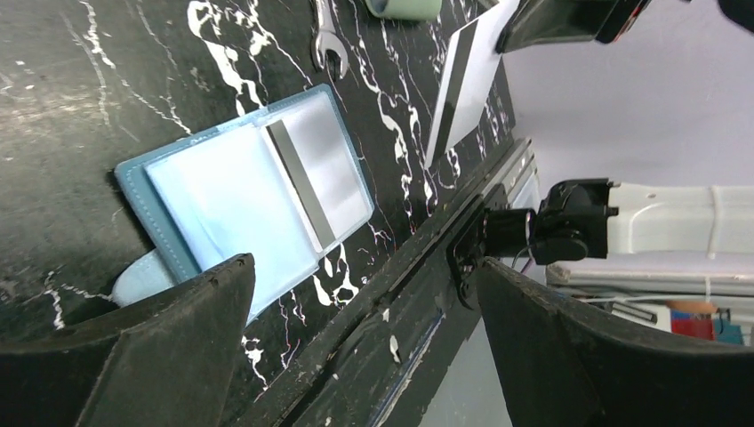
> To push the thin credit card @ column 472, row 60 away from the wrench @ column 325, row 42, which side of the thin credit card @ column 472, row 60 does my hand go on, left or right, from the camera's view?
Left.
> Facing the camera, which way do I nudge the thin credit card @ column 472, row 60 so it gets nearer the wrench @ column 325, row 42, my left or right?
Right.
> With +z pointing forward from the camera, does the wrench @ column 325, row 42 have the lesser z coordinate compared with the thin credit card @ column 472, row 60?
No.
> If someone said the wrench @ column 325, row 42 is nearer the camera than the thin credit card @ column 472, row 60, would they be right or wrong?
Wrong.
